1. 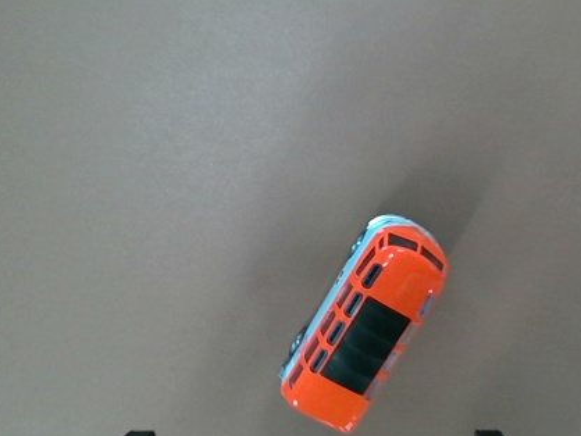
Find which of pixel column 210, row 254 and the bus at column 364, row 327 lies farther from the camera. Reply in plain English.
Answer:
I think pixel column 210, row 254.
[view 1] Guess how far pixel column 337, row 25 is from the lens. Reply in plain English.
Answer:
Roughly 0.313m.
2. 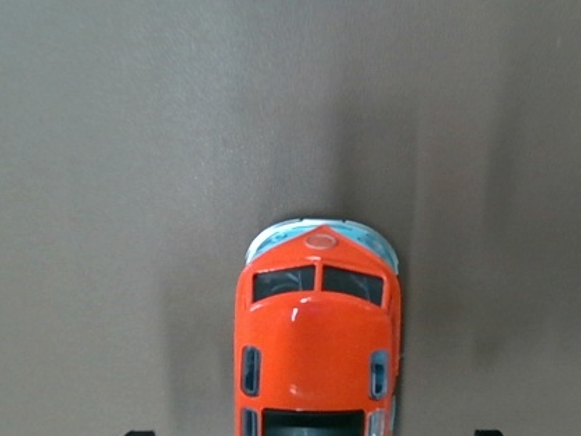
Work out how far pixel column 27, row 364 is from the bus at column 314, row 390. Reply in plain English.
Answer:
Somewhere around 0.127m.
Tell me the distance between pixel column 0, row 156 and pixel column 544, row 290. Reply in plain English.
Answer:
Estimated: 0.198m.
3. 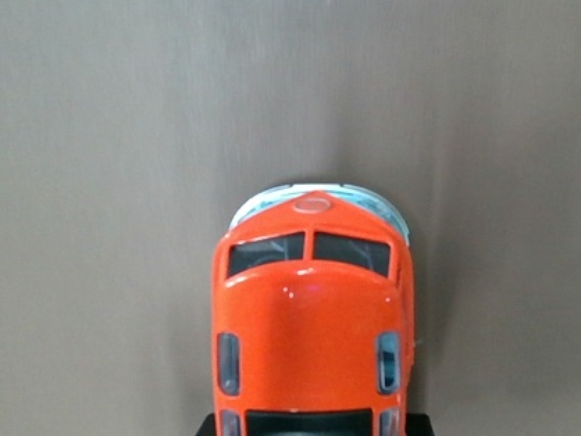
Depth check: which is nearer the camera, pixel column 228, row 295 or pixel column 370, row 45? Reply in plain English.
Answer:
The closer one is pixel column 228, row 295.
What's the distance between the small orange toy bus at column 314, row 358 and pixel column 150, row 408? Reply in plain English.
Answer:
They're about 0.081m apart.
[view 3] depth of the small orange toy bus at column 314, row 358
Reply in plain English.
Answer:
The camera is 0.117m from the small orange toy bus at column 314, row 358.
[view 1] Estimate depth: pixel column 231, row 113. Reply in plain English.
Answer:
It's 0.321m away.
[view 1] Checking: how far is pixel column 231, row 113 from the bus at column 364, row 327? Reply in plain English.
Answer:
Somewhere around 0.145m.
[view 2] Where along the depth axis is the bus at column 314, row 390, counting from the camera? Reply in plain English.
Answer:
Roughly 0.142m.
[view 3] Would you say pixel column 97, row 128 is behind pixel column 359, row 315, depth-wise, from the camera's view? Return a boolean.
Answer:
True
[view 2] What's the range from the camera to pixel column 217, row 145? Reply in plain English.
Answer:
Its depth is about 0.189m.
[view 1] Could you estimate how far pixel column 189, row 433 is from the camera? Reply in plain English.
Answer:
0.350m or so.
